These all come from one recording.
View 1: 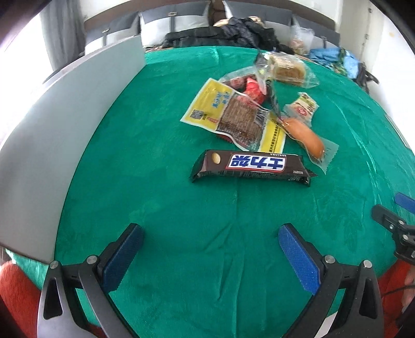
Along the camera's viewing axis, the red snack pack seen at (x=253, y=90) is 19 centimetres out.
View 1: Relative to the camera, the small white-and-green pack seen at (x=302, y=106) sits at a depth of 18 centimetres.
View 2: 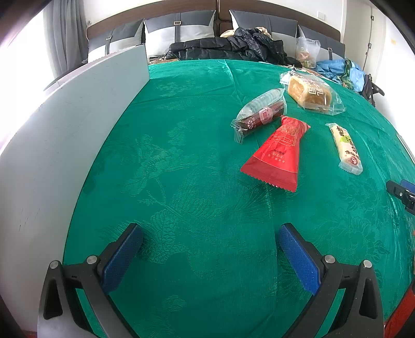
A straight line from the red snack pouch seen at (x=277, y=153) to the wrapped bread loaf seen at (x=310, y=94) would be 18 centimetres long.
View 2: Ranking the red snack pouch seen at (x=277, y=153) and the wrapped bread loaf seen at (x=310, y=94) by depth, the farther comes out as the wrapped bread loaf.
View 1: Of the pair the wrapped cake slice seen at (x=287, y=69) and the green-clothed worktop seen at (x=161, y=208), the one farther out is the wrapped cake slice.
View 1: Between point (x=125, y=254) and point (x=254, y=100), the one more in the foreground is point (x=125, y=254).
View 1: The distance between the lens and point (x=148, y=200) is 13 centimetres.
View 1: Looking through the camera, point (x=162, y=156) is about 16 centimetres away.
